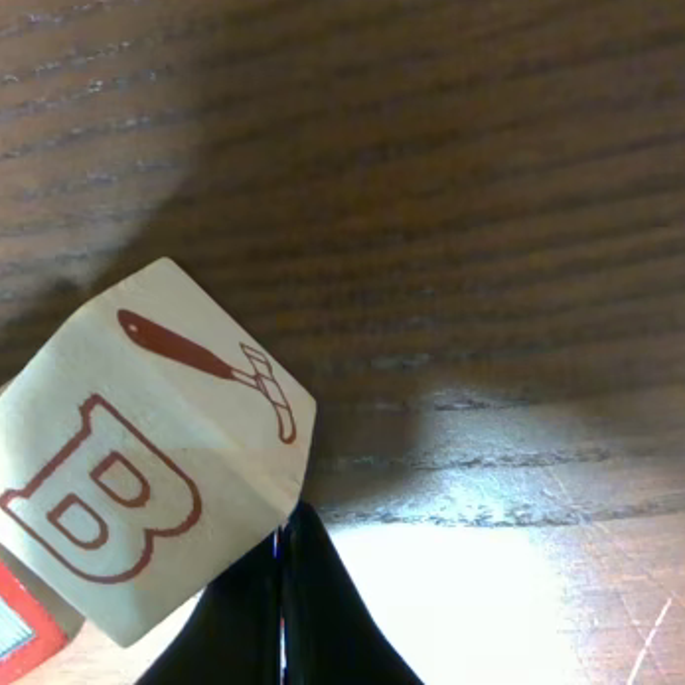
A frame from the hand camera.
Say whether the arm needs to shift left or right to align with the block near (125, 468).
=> left
